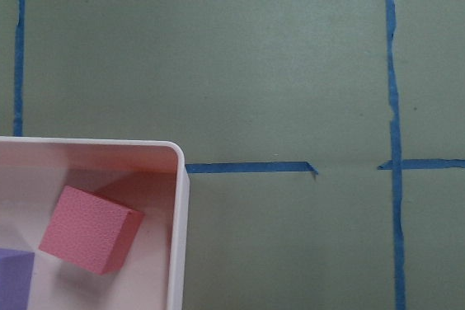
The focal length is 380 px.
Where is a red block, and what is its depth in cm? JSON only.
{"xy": [91, 231], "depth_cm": 33.4}
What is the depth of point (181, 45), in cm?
40.9
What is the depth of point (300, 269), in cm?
38.6
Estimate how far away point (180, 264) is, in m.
0.347
